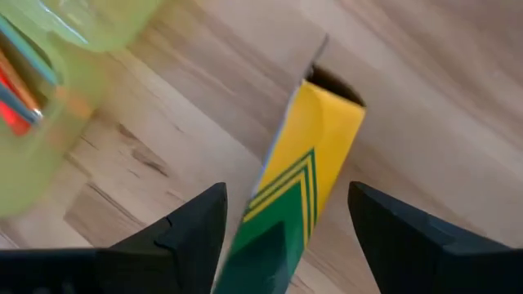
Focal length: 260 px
### How far is the yellow-green crayon box at (315, 155) from where the fingertips are?
Approx. 2.1 centimeters.

